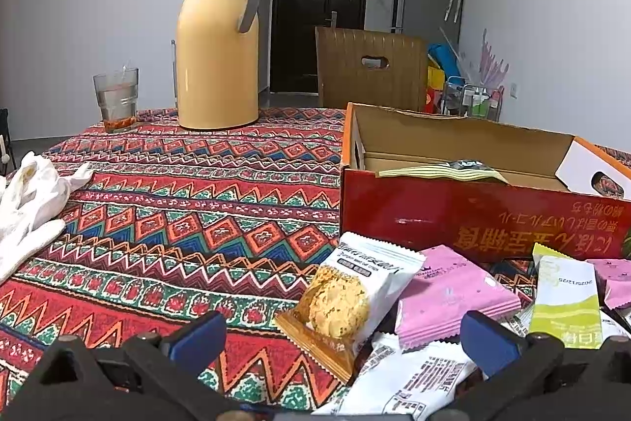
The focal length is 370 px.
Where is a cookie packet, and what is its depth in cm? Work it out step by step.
Pixel: (364, 275)
Edges: (309, 353), (380, 241)
Size in pixels = √((380 − 309)² + (353 − 241)²) = 133 px
Real size ≈ 7.5 cm
Distance = focal length × real size ÷ size in pixels = 370 × 7.5 ÷ 133 = 20.9 cm
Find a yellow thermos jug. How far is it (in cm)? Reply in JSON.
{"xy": [217, 33], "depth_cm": 47.2}
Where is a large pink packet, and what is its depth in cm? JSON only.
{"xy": [626, 284], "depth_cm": 21.1}
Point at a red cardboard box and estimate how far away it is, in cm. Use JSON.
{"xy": [572, 199], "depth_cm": 24.1}
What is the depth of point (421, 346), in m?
0.180
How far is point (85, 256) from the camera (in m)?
0.242
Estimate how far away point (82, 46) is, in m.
2.221
